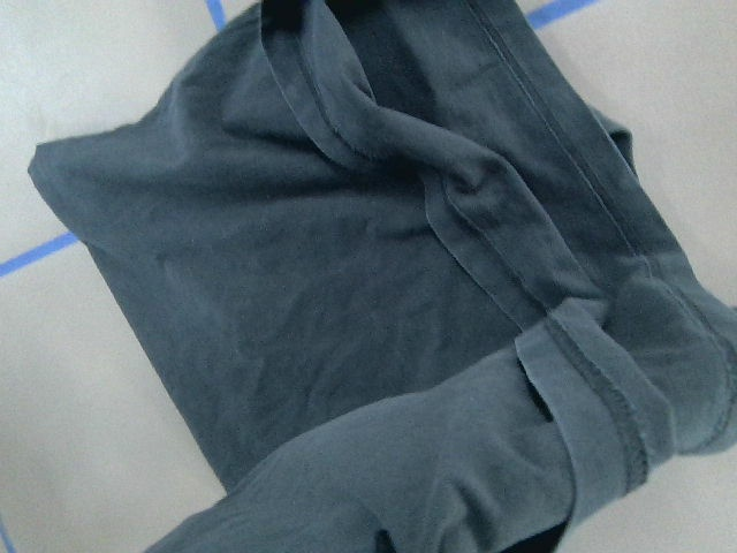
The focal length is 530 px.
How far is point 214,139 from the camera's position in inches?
13.81

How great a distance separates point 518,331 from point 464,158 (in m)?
0.104

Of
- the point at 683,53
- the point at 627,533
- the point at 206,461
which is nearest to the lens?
the point at 683,53

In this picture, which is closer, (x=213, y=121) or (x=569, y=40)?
(x=569, y=40)

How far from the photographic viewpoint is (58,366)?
442 millimetres

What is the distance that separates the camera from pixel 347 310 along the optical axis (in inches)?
13.50

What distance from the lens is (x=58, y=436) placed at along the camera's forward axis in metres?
0.456

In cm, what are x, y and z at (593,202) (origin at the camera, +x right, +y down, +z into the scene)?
(12.0, -3.9, 28.5)

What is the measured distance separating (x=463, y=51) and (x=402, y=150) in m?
0.064

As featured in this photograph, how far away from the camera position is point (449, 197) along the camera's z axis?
304mm

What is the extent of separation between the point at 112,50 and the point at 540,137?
300mm

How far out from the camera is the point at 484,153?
0.953 ft

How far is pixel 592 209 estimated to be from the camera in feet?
0.937

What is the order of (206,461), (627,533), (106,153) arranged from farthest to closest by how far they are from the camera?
(206,461) → (106,153) → (627,533)

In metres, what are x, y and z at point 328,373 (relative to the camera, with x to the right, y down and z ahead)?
(-0.027, 0.066, 0.353)

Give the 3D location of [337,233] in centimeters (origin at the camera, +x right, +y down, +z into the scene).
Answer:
(-2.0, -2.7, 34.0)

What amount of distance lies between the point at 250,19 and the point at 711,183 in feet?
0.924

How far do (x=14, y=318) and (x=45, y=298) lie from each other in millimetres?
42

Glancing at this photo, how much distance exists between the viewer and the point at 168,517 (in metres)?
0.430

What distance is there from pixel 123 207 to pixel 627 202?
0.327 m

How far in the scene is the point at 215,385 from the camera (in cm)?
38.6

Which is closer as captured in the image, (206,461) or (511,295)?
(511,295)

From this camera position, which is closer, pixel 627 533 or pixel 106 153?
pixel 627 533
